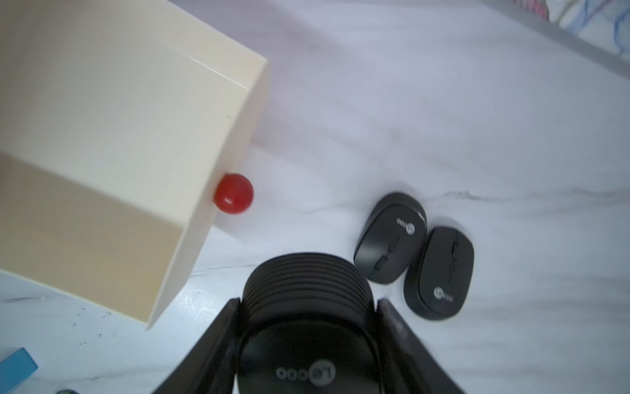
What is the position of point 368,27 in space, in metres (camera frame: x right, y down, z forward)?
(0.076, -0.188, 0.274)

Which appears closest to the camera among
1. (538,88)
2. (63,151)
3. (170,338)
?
(63,151)

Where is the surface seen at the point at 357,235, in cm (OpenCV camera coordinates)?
(5.9, 5.1, 26.0)

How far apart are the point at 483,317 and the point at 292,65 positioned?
14.19 inches

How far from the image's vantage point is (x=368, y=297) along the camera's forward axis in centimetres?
9.3

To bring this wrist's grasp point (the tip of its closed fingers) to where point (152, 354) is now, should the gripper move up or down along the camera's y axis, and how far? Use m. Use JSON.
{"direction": "down", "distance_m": 0.123}

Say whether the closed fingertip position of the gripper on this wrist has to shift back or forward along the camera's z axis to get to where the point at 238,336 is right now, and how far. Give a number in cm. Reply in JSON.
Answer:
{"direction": "back", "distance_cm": 2.3}

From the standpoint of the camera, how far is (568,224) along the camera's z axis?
26.6 centimetres

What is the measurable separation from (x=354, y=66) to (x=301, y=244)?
0.692 feet

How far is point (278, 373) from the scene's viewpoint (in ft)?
0.230

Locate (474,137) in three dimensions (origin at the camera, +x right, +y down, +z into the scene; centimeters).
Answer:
(20.4, -5.9, 26.9)

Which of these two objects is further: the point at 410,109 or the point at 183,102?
the point at 410,109

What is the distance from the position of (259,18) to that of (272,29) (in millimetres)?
21

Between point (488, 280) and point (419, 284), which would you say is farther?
point (488, 280)

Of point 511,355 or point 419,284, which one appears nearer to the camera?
point 419,284

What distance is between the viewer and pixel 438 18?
276mm

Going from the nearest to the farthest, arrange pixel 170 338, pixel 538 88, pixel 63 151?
pixel 63 151 → pixel 170 338 → pixel 538 88

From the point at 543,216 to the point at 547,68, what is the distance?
17.3 centimetres

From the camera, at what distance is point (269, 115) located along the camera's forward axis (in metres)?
0.265

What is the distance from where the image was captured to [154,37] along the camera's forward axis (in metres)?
0.207

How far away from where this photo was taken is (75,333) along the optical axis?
24.6 cm

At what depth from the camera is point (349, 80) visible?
0.270 meters

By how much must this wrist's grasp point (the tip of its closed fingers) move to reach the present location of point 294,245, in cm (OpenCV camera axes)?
(-1.6, 1.1, 16.3)

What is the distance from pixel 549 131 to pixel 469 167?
0.366 feet

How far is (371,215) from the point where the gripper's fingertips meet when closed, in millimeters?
173

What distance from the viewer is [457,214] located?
0.264m

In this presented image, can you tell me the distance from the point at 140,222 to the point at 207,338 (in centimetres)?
22.2
